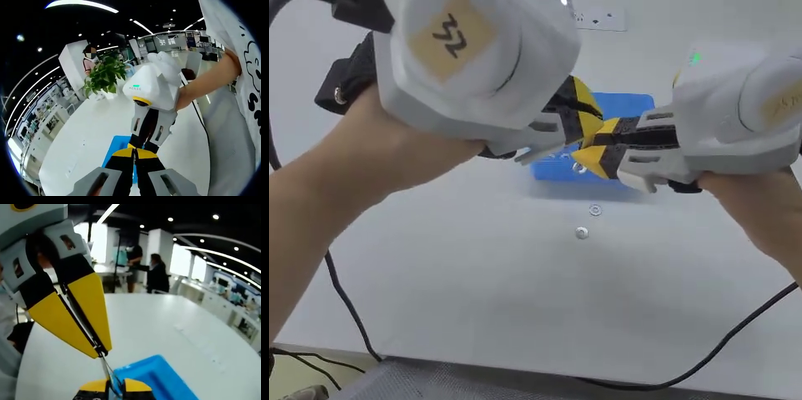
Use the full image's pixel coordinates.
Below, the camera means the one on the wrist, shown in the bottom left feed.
The estimated depth of point (57, 308) from the camera is 5.4 centimeters.
The range offset of the blue container @ (167, 392) beyond point (96, 342) is 12.3 centimeters.
The segment joining point (162, 354) and the blue container @ (167, 392) has a length of 13.1 centimeters.
Measured from the camera, the closer of point (166, 337) and point (162, 354) is point (162, 354).
